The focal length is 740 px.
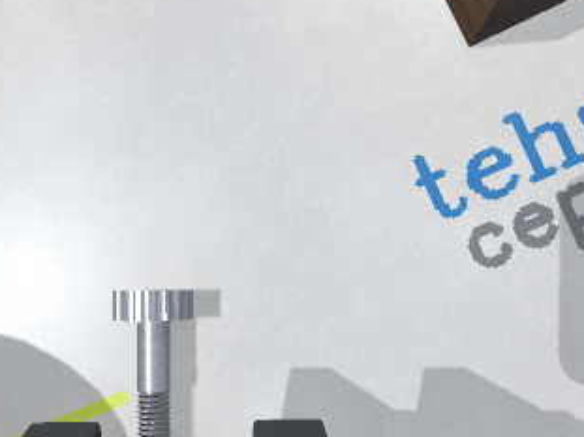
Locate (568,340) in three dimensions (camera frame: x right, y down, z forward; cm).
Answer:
(5.0, 2.2, 13.5)

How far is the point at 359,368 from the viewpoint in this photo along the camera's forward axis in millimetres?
136

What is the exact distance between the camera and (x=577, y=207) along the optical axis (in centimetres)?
13.7

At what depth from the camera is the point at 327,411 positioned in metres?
0.136

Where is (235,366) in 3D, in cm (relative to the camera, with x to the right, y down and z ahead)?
(-1.1, 2.8, 13.7)

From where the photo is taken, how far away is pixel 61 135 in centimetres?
14.3

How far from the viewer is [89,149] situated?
142 millimetres

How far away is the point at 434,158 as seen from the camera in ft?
0.456

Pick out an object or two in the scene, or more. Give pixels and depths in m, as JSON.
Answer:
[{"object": "bolt", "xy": [153, 376], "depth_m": 0.128}]

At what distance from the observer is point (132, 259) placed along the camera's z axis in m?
0.140

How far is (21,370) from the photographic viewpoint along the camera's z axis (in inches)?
5.47
